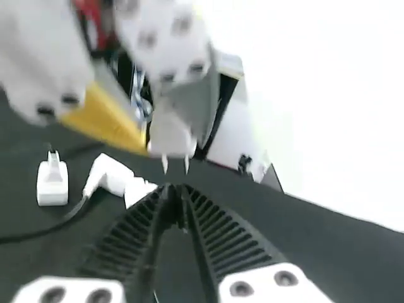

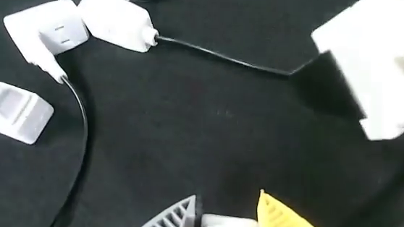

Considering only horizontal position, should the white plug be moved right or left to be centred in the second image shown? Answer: right
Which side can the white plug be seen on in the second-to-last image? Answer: left
